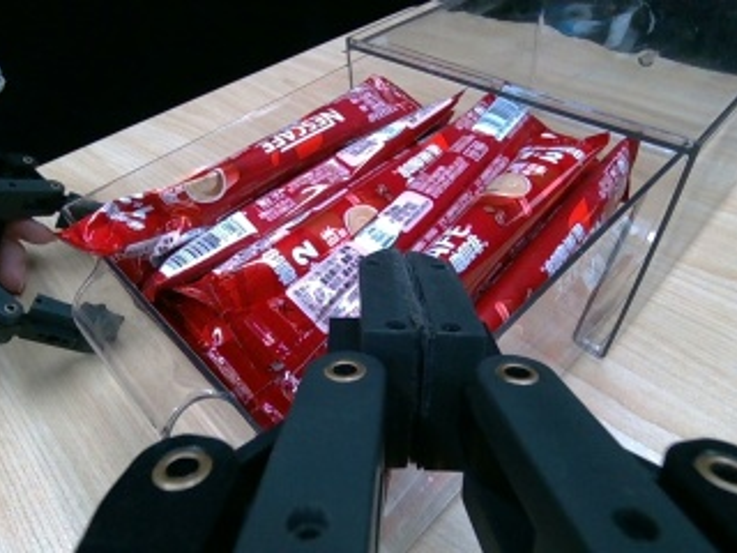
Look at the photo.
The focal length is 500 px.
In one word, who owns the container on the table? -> Unknown
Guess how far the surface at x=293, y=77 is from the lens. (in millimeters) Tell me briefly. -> The camera is 472 millimeters from the surface at x=293, y=77.
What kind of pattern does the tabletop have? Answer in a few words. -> Light wood grain
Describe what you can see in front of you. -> A clear plastic container filled with shiny red Nescafe packets sits on a light wood-grain surface. My black gripper is in the foreground with its jaws together, and part of another black mechanical device is at the left edge near someone's fingertips. The background at the top left is dark.
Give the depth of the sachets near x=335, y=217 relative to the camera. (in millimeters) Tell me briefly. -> About 148 millimeters from the camera.
